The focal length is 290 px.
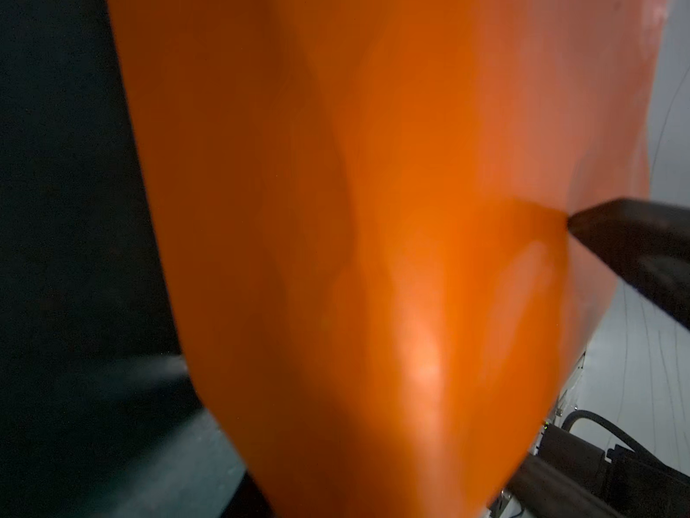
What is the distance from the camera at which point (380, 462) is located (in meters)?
0.052

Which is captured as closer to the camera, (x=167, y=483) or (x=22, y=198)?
(x=22, y=198)

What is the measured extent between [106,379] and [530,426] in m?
0.113

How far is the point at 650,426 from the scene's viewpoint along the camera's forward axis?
1.768 ft

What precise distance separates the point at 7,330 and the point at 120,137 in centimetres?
4.7

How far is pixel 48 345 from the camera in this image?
0.061 metres

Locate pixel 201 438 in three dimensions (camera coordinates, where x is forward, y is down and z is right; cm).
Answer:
(9.2, 5.5, -4.7)

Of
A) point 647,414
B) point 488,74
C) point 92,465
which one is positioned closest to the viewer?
point 488,74

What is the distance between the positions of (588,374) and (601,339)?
0.069m

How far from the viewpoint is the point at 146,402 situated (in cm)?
7.8

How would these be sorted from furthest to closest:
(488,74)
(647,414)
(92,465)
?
(647,414) > (92,465) > (488,74)

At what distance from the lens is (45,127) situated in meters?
0.055

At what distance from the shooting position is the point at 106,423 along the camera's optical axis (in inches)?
2.85

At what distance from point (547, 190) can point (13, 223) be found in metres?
0.113

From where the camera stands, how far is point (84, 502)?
7.2cm

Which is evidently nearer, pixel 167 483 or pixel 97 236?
pixel 97 236

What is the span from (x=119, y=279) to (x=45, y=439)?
0.128ft

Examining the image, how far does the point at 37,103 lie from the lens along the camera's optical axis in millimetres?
53

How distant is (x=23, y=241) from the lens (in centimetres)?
5.5

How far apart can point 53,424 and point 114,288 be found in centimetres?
3.3

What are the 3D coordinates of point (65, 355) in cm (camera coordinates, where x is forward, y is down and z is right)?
(6.4, 2.2, -6.7)

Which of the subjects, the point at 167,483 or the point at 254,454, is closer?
the point at 254,454

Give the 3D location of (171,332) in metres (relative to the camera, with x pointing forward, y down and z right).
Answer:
(0.080, 0.020, -0.050)
